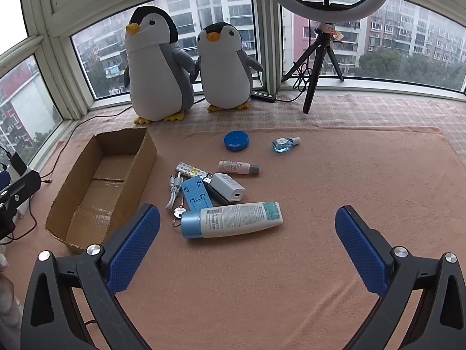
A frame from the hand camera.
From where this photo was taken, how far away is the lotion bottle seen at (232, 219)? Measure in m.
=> 0.272
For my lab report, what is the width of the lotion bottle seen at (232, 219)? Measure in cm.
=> 4.2
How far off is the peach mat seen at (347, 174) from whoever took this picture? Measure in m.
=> 0.338
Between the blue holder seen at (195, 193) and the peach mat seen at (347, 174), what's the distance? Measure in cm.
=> 26.3
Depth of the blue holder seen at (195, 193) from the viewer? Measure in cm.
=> 32.6
